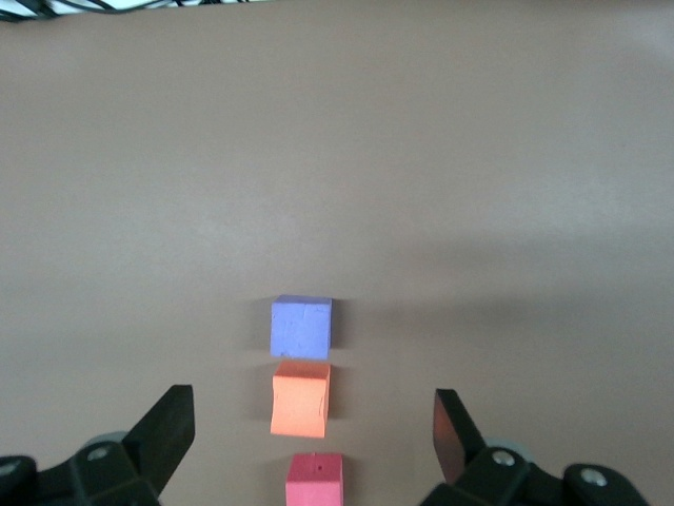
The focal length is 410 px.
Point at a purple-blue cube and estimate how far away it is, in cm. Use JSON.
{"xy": [301, 326], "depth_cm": 43.5}
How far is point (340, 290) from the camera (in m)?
0.489
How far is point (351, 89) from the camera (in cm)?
47.7
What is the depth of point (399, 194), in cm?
48.1
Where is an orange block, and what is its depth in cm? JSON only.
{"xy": [301, 399], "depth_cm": 43.5}
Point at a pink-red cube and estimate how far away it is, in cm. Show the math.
Location: (315, 480)
Edges: (286, 479), (342, 479)
Apparent size = 342 - 286 = 56 px
Actual size ≈ 6.2 cm
Distance = focal length · actual size / apparent size = 410 · 6.2 / 56 = 45.4 cm
